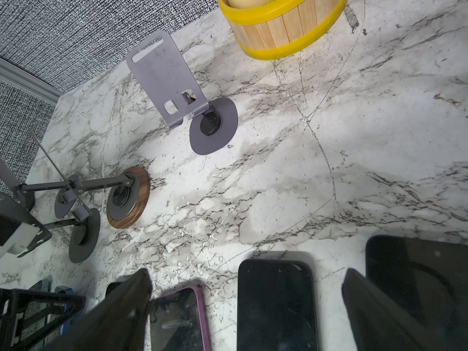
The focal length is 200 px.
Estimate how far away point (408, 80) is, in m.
0.189
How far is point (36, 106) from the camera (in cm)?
60.1
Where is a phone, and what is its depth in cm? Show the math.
Location: (276, 321)
Edge pixels: (237, 305), (314, 305)
Span in the image = 314 - 237 = 77 px
Actual span: about 7.1 cm
Depth = focal length * actual span / span in the image = 200 * 7.1 / 77 = 18.4 cm
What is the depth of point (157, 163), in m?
0.319
